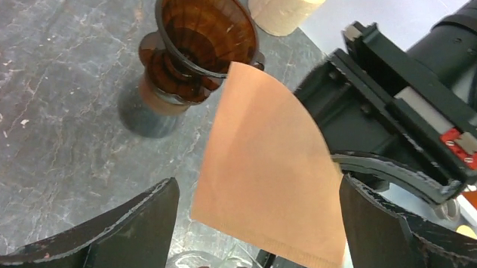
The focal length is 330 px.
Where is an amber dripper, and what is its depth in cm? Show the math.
Position in the image: (204, 36)
Edge pixels: (144, 64), (245, 9)
Span in pixels = sqrt((245 - 144)^2 + (64 - 9)^2) = 115 px
Physical span: about 11.9 cm
Depth = focal length * physical span / span in pixels = 330 * 11.9 / 115 = 34.1 cm
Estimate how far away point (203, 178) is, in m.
0.218
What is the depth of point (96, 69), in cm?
44.2
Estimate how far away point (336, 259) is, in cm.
18.2
